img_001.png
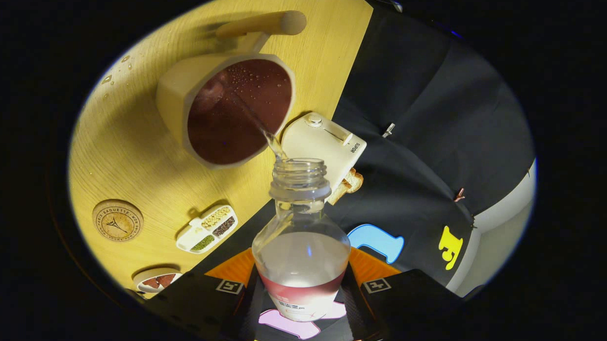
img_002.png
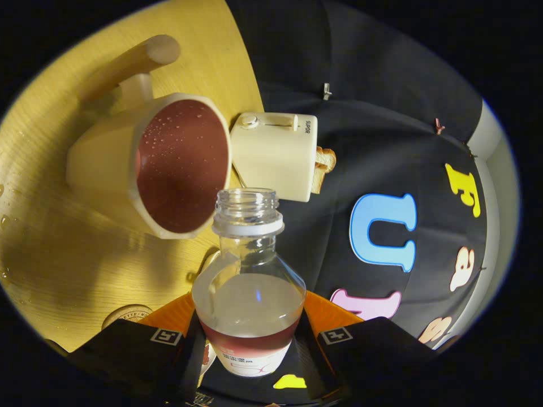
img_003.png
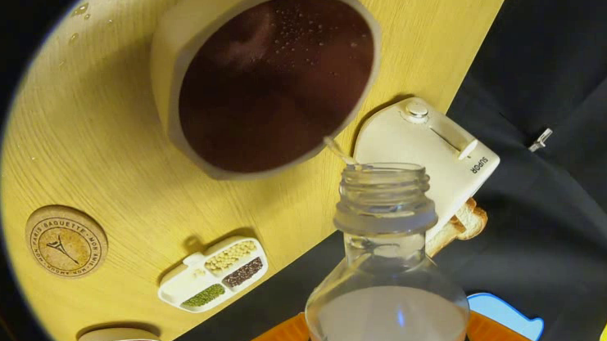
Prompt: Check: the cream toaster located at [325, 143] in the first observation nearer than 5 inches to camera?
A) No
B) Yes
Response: A)

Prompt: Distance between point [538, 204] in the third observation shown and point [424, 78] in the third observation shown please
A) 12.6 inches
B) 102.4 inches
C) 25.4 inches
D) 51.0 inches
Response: C)

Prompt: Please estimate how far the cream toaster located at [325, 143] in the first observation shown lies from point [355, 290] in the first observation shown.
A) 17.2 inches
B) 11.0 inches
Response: B)

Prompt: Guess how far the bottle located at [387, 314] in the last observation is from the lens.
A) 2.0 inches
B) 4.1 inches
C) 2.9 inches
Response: C)

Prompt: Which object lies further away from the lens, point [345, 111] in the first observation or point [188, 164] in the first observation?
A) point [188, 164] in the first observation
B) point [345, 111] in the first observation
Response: B)

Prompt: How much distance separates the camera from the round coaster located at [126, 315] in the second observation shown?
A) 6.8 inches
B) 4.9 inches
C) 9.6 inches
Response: B)

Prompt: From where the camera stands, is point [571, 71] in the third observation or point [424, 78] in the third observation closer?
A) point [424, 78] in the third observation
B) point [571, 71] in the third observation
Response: A)

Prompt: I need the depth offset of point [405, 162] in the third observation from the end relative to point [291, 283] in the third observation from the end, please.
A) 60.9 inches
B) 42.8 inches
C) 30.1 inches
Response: C)

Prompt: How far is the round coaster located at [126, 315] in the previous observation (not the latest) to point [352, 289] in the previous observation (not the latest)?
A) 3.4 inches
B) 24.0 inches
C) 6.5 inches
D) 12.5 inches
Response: B)

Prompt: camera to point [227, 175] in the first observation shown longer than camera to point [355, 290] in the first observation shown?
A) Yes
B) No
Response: A)

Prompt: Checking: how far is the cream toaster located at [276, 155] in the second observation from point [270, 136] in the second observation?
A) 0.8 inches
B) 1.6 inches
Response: B)

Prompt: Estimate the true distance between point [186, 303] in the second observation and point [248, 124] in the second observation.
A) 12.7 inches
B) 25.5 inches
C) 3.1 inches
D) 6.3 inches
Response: A)

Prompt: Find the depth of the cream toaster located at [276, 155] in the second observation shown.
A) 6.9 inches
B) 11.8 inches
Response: B)

